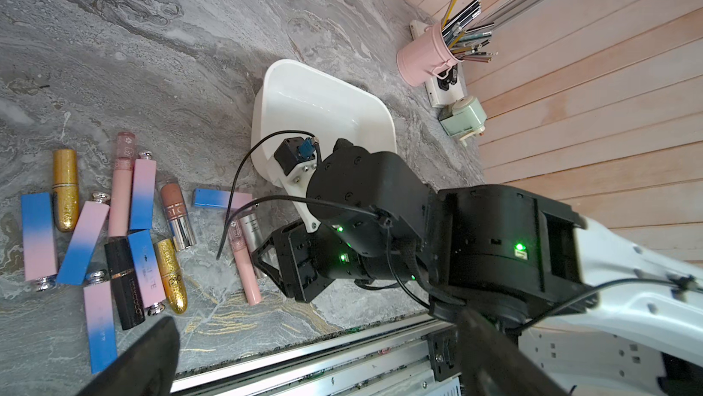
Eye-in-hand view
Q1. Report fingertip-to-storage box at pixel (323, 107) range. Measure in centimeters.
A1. It measures 41.2 centimeters.

